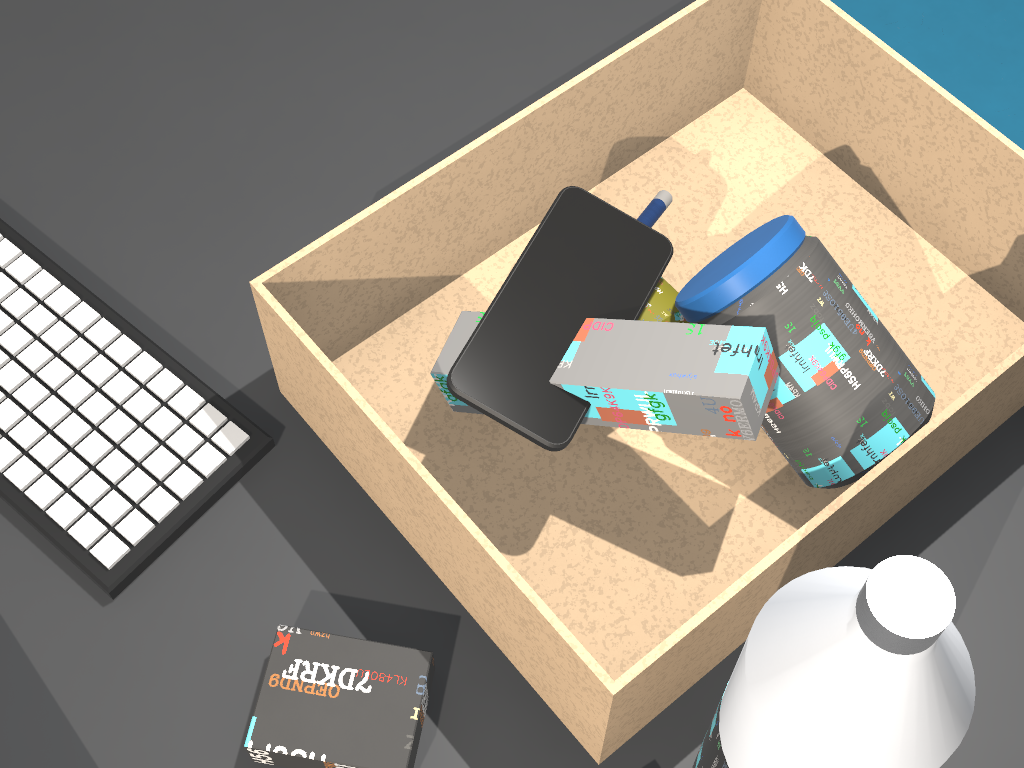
Q: dist the phone at pixel (550, 311) to the point at (865, 133)?
A: The distance is about 277 millimeters.
Q: How far from the jar at pixel (818, 353) is the bottle at pixel (848, 675)?
A: It comes to 289 millimeters.
Q: How far does the point at (37, 262) sit from the box at pixel (339, 702)?
A: Estimated: 364 millimeters.
Q: Which of the bottle at pixel (848, 675) and the jar at pixel (818, 353) is at the greater distance from the camera?
A: The jar is the more distant one.
Q: I want to know how far the box at pixel (339, 702) is from the camera.
A: That's 738 millimeters.
Q: the camera and the phone at pixel (550, 311) more than 300 millimeters apart?
A: Yes.
Q: Taking 2000 millimeters as the threshold, is the point at (971, 505) beyond it from the camera?
A: No.
Q: Compute the norm of the vector from the point at (971, 505) to the point at (518, 230).
A: roughly 331 millimeters
